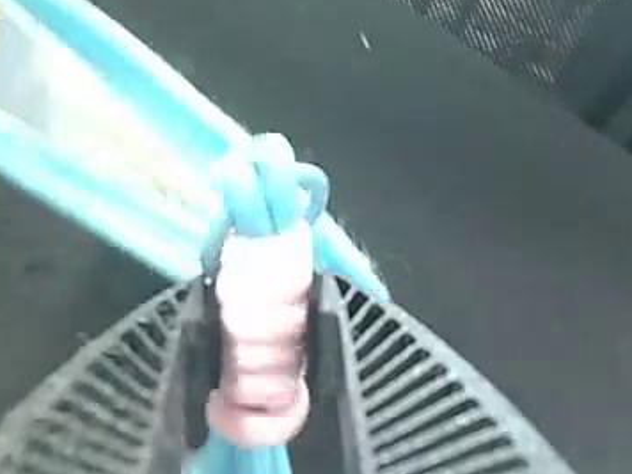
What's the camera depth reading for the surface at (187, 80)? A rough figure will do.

401 millimeters

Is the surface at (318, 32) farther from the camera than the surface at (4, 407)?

Yes

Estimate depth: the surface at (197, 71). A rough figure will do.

408 millimeters

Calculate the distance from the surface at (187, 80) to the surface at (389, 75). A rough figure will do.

116 millimeters

